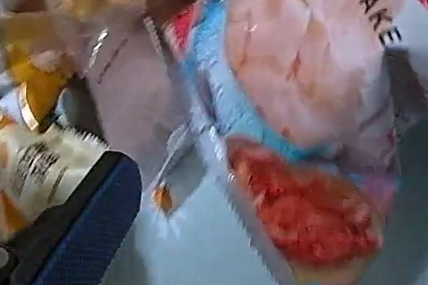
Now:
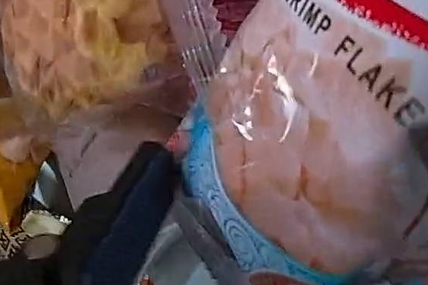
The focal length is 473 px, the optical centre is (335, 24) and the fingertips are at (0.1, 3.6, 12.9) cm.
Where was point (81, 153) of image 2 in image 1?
[111, 61]
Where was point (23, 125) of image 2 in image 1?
[55, 39]
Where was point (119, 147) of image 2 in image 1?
[149, 50]
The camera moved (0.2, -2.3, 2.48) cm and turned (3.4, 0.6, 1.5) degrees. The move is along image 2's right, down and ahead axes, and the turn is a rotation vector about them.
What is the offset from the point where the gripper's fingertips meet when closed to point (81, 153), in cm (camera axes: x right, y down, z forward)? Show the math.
Match in image 1: (111, 61)
Lens distortion: too large to triangulate
Depth ≈ 16.1 cm
Right of the camera ≈ -10.0 cm
Down from the camera ≈ 5.1 cm
From the fingertips = (right, down, depth) − fingertips = (-10.0, 5.1, 16.1) − (0.1, 3.6, 12.9) = (-10.1, 1.5, 3.2) cm
Would the fingertips close on that exact spot? no
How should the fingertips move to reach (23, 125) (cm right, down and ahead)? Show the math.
Match in image 1: (55, 39)
Lens distortion: too large to triangulate
Depth ≈ 16.2 cm
Right of the camera ≈ -13.0 cm
Down from the camera ≈ 4.2 cm
From the fingertips = (right, down, depth) − fingertips = (-13.0, 4.2, 16.2) − (0.1, 3.6, 12.9) = (-13.1, 0.6, 3.3) cm
Would the fingertips close on that exact spot? no
